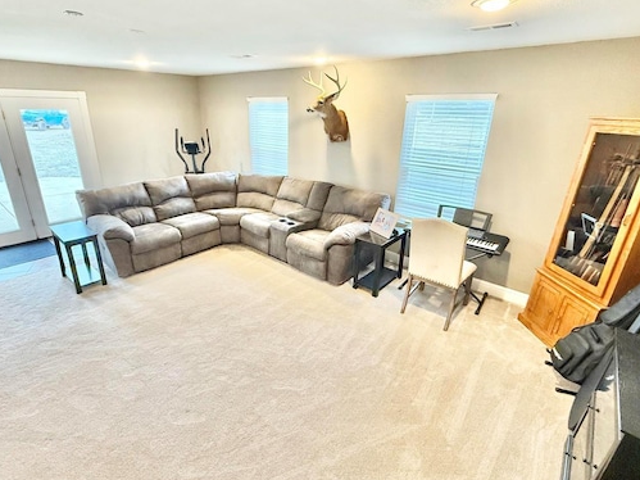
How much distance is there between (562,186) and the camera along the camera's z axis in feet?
9.55

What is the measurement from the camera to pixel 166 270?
3831mm

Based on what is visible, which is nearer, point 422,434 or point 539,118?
point 422,434

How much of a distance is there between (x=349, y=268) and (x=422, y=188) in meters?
1.29

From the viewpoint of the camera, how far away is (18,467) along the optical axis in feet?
5.54

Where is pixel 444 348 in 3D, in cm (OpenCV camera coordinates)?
(102, 89, 272)

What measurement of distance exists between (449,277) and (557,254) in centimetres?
92

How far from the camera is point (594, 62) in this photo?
2542mm

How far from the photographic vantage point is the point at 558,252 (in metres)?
2.82

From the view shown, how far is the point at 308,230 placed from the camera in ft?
13.8

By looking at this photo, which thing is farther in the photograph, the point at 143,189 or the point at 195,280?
the point at 143,189

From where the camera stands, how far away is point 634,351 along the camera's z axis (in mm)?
1704

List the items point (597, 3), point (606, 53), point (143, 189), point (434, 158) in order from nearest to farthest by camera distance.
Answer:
point (597, 3) < point (606, 53) < point (434, 158) < point (143, 189)

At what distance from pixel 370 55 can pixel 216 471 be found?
12.6 ft

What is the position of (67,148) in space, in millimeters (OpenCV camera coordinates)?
(-3782, -1375, 4407)

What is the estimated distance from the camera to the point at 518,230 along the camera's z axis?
323 centimetres

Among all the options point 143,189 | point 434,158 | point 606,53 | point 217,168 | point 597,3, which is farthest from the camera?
point 217,168

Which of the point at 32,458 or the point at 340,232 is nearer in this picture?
the point at 32,458

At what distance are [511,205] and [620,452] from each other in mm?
2385

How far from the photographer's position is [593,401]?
178cm

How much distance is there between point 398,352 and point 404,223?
168 cm

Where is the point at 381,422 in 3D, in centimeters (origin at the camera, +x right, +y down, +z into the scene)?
(38, 114, 206)

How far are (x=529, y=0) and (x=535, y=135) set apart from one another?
153 cm
